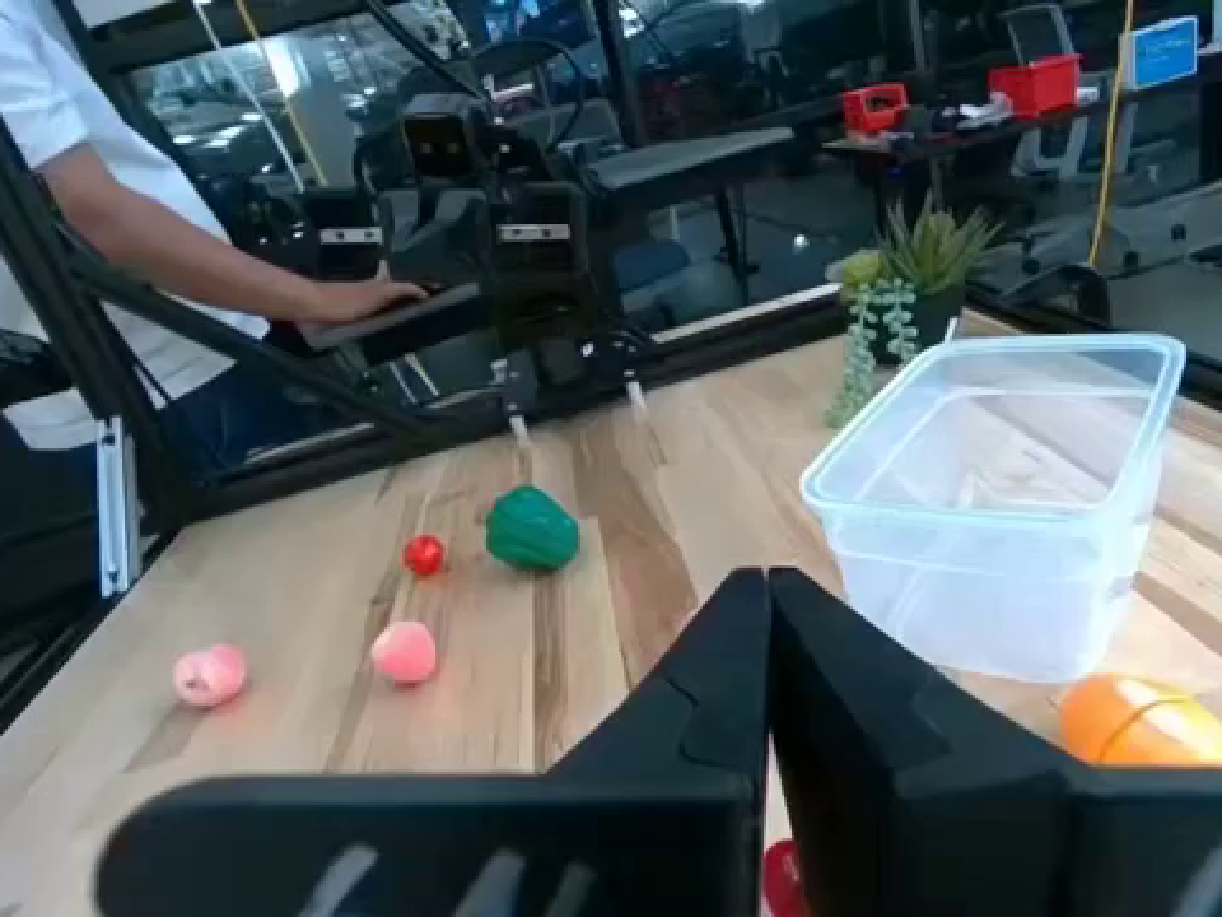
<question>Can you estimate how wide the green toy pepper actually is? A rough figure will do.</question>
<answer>0.05 meters.</answer>
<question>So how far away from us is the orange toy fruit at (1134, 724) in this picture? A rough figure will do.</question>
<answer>0.25 meters.</answer>
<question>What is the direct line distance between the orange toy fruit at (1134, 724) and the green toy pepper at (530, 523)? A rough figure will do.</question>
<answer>0.33 meters.</answer>
